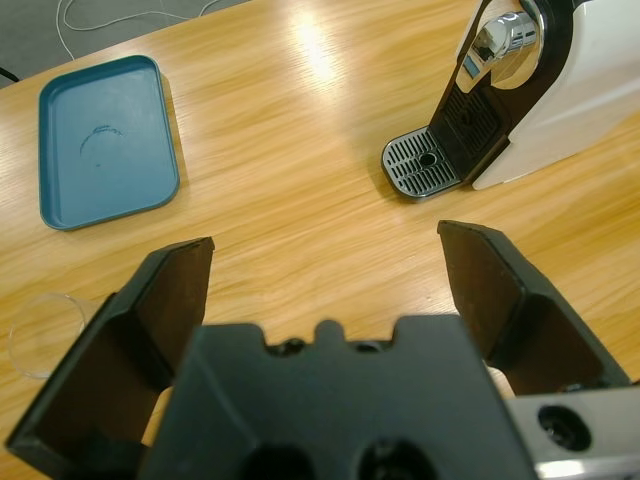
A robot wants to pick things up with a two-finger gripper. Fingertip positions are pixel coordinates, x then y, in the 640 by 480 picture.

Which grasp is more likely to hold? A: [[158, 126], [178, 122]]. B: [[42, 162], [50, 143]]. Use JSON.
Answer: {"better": "A", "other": "too_narrow"}

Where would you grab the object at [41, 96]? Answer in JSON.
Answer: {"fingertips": [[36, 156], [56, 150]]}

